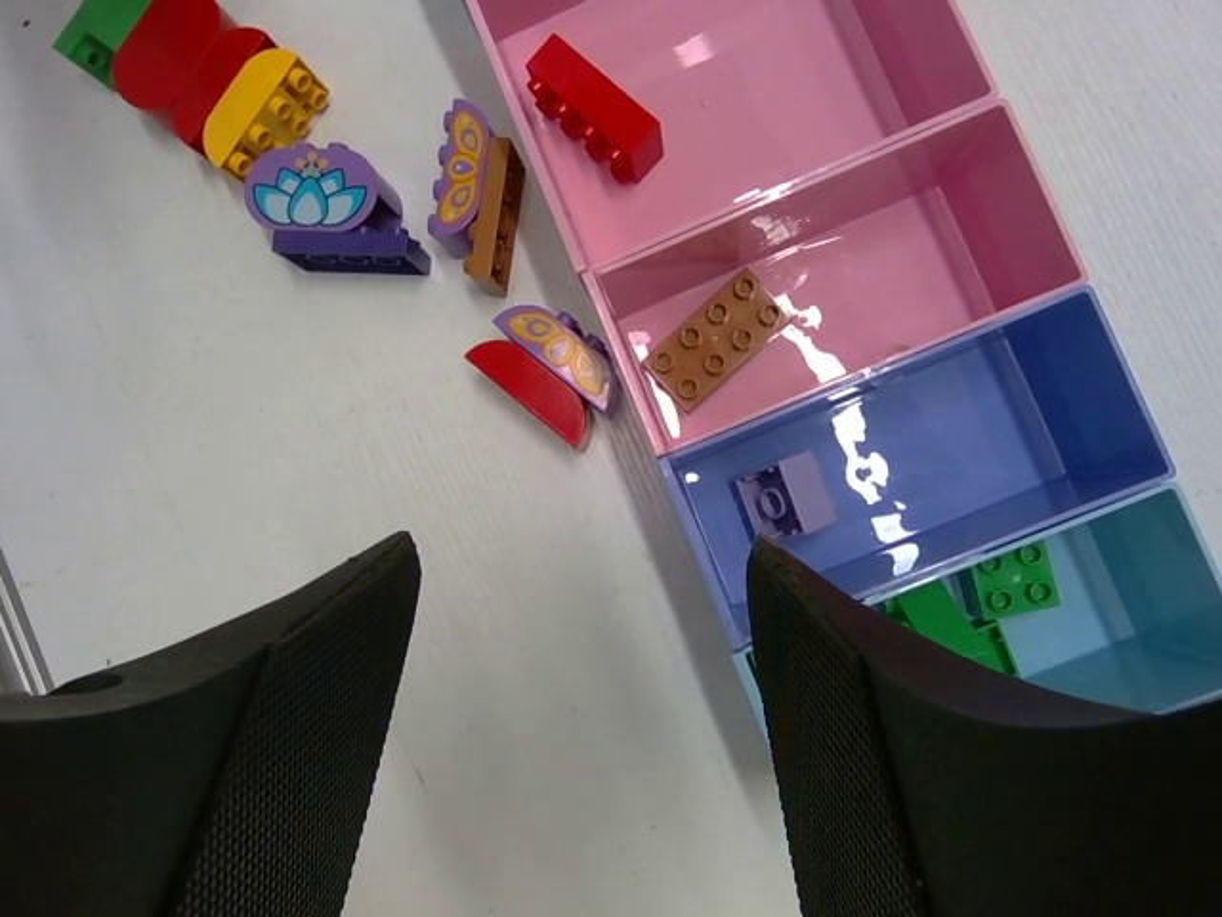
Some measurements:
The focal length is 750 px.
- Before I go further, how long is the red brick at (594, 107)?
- 7.1 cm
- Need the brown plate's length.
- 6.3 cm
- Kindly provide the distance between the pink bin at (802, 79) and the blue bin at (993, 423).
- 18.0 cm
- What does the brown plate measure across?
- 3.2 cm
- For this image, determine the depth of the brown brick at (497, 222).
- 32.7 cm
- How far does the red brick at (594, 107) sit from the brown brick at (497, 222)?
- 6.4 cm
